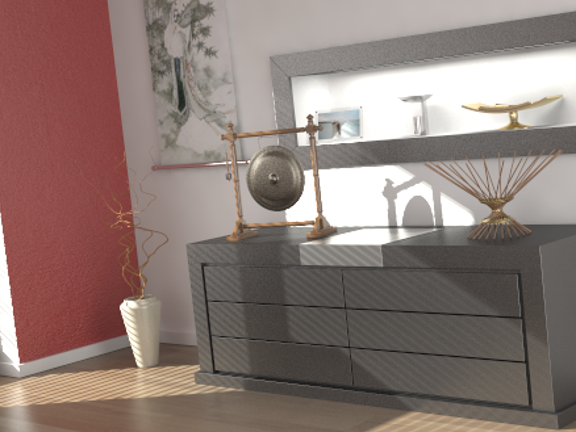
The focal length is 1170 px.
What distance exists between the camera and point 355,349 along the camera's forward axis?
14.5ft

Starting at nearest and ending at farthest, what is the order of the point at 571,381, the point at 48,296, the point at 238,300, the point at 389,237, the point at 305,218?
the point at 571,381 < the point at 389,237 < the point at 238,300 < the point at 305,218 < the point at 48,296

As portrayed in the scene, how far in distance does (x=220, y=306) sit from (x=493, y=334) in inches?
52.2

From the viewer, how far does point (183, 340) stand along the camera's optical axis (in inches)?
232

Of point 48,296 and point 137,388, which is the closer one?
point 137,388

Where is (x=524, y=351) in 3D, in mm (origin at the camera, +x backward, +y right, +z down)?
(-3913, 785, 451)

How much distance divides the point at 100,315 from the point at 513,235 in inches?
98.7

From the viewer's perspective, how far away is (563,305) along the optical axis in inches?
154

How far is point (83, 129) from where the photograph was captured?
5816 millimetres

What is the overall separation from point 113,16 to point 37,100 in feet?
2.11

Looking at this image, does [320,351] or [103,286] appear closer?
[320,351]

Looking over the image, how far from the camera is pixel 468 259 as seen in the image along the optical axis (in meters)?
4.01

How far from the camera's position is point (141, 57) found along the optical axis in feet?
19.1

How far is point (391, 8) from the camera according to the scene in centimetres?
476

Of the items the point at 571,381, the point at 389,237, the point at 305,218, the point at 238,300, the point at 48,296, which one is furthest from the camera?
the point at 48,296

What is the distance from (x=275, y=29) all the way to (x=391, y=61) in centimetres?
67

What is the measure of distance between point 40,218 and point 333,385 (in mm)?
1865

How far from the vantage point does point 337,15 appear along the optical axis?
4954 millimetres

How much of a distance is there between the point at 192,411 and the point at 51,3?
7.47 feet

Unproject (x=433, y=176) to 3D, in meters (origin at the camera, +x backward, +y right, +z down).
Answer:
(-4.74, 0.59, -0.16)

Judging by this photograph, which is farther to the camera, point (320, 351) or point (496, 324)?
point (320, 351)

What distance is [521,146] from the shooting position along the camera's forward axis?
14.5 feet

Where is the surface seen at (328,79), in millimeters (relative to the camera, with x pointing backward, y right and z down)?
(-5362, 183, -628)
